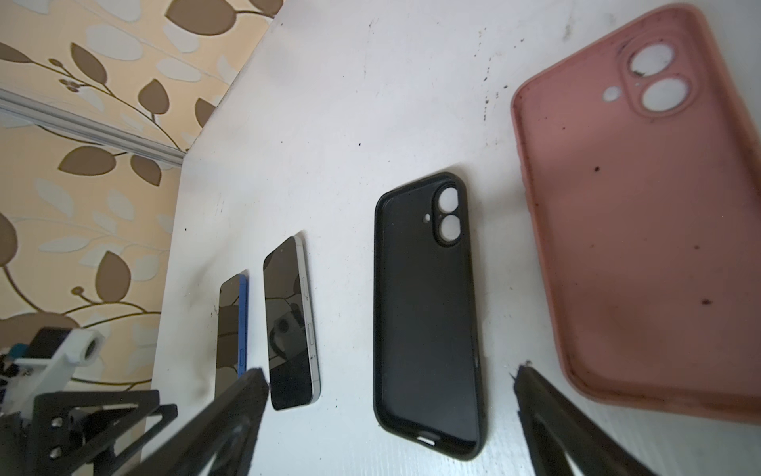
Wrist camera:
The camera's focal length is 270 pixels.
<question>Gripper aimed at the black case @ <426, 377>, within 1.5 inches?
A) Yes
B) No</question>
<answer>B</answer>
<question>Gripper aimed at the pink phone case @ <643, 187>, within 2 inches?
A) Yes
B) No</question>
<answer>B</answer>
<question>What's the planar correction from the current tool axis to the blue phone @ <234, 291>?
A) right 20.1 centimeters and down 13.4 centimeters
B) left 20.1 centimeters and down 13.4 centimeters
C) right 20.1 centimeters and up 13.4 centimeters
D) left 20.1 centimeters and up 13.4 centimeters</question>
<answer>B</answer>
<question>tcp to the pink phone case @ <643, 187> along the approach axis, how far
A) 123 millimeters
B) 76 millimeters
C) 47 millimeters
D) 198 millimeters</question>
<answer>C</answer>
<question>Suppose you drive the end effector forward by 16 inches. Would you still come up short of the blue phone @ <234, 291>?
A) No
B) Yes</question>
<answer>A</answer>
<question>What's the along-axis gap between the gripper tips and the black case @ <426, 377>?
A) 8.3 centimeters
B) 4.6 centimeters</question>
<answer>B</answer>
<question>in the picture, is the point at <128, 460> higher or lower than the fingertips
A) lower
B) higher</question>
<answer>A</answer>
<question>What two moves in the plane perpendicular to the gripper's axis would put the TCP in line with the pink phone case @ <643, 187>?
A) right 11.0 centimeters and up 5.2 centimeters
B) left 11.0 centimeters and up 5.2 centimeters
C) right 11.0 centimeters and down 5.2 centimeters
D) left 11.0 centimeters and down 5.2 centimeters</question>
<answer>A</answer>
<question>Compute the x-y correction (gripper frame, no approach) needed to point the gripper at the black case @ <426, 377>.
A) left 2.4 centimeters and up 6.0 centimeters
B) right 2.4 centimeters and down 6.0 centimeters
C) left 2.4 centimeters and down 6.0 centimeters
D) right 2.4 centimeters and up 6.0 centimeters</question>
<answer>B</answer>
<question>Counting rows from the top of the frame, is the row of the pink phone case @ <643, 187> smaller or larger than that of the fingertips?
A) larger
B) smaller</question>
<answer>B</answer>
